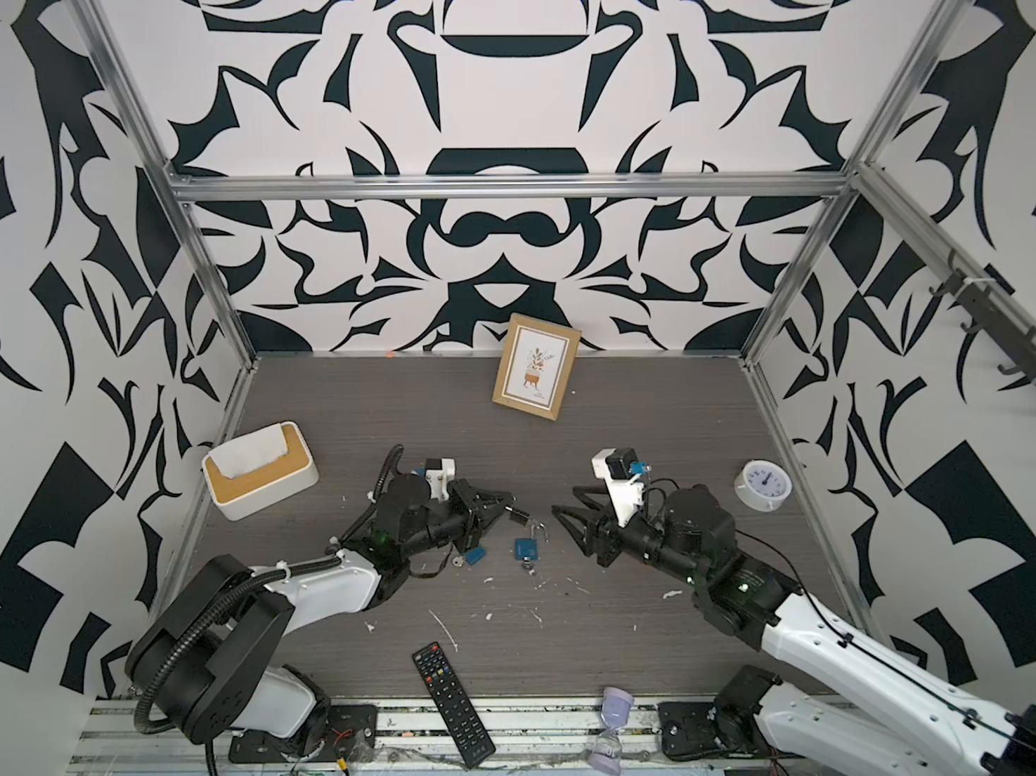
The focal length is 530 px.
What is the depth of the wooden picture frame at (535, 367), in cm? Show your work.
Opposite edges: (523, 414), (547, 320)
Actual size ≈ 19.8 cm
Size in pixels = √((547 − 523)² + (414 − 320)²) = 97 px
Distance from the camera = focal length × actual size / size in pixels = 530 × 19.8 / 97 = 108.2 cm
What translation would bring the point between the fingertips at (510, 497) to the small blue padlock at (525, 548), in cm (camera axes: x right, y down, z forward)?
3.2, 10.6, 10.1
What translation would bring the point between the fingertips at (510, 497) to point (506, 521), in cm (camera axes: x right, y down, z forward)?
0.1, 6.5, 13.7
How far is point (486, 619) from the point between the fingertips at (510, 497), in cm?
21.1
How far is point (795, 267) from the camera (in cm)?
109.1
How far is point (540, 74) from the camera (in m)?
0.830
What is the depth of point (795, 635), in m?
0.521
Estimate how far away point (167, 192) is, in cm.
94.3
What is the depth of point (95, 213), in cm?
78.4
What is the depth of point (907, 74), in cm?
81.0
